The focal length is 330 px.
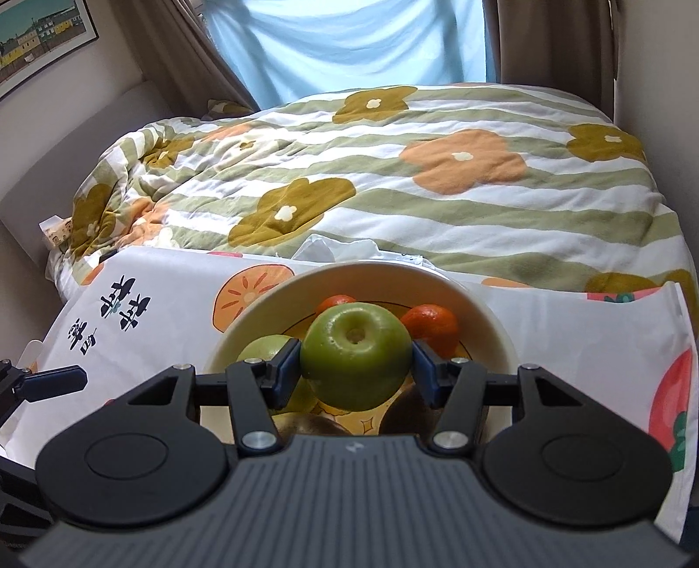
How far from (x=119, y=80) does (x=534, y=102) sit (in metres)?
1.913

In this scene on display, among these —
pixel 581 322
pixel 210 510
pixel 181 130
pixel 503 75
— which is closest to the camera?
pixel 210 510

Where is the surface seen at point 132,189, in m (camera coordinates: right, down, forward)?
(-0.801, -0.290, 0.961)

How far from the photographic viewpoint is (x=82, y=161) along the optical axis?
3.304 ft

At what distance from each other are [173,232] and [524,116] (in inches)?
41.11

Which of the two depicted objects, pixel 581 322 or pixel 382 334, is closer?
pixel 382 334

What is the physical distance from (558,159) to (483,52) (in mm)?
842

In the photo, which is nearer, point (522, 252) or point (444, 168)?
point (522, 252)

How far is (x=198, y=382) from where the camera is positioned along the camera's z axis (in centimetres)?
8.5

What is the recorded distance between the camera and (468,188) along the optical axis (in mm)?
610

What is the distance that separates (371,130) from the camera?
88.4 centimetres

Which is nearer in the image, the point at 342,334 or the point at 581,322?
the point at 342,334

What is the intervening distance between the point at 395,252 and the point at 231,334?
0.362 m

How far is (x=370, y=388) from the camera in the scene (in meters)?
0.116

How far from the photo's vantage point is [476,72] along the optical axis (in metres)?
1.166

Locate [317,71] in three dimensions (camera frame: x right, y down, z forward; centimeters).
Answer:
(-16.9, -95.1, 135.2)

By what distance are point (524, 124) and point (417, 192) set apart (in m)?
0.408

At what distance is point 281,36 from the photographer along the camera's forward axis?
1244mm

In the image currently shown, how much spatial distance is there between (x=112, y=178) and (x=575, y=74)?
1.762 meters

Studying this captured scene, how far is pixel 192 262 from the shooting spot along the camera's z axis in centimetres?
35.6

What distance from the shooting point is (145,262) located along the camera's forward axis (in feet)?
1.273

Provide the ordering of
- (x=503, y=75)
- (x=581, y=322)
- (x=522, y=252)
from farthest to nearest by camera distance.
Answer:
(x=503, y=75) → (x=522, y=252) → (x=581, y=322)

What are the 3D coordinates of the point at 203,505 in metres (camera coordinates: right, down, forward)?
(-0.024, 0.038, 0.038)
